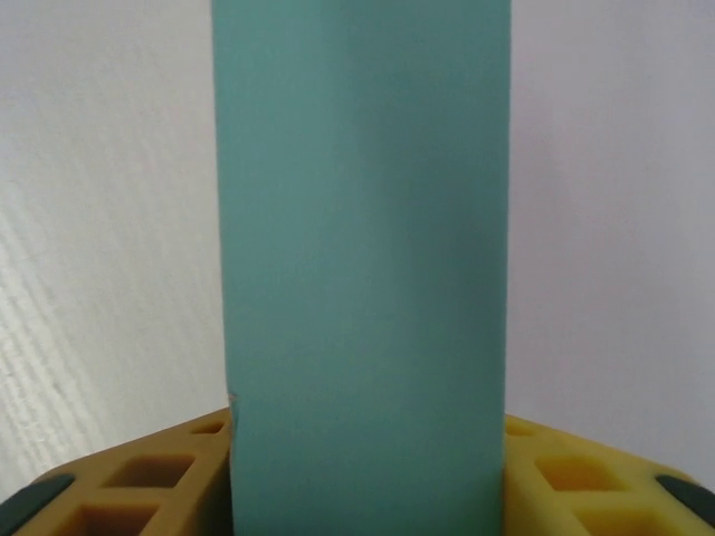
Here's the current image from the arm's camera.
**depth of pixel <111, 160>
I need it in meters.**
It's 0.145 meters away.

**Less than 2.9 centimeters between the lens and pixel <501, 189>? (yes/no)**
no

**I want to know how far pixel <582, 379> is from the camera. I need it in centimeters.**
It's roughly 19.3 centimeters from the lens.

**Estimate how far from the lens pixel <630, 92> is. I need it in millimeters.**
Looks like 187 millimeters.

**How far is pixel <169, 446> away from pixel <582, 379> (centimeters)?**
Roughly 17.9 centimeters.

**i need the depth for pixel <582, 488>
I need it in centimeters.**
Looks like 7.1 centimeters.

